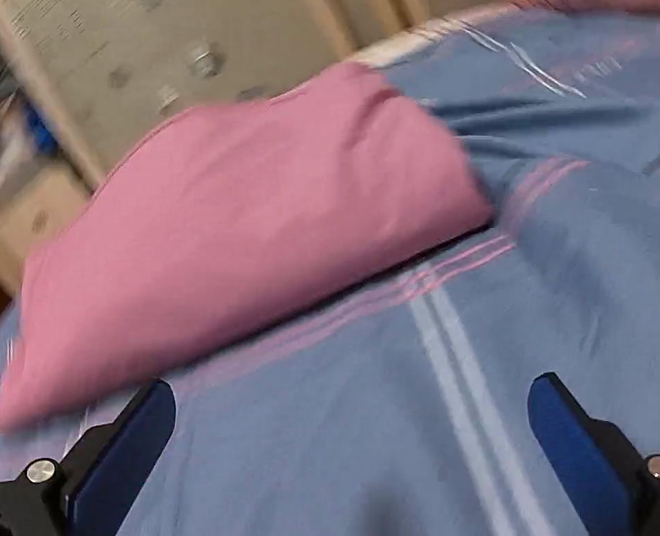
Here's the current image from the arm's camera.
Need depth of the point at x=638, y=194 from the camera.
194mm.
Could you figure out which of the point at x=119, y=9 and the point at x=37, y=259 is farther away?
The point at x=119, y=9.
Which is closer to where the photo was taken from, the point at x=171, y=517 or the point at x=354, y=213?
The point at x=171, y=517.
need distance the point at x=119, y=9 to the point at x=387, y=267
1056mm.
does the point at x=412, y=9 exceed 500mm in distance from the camera
Answer yes or no.
Yes.
What is the distance between the camera and the point at x=387, y=267?
283mm.
Kindly provide the distance between the point at x=171, y=517 and the point at x=354, y=213.
225mm.
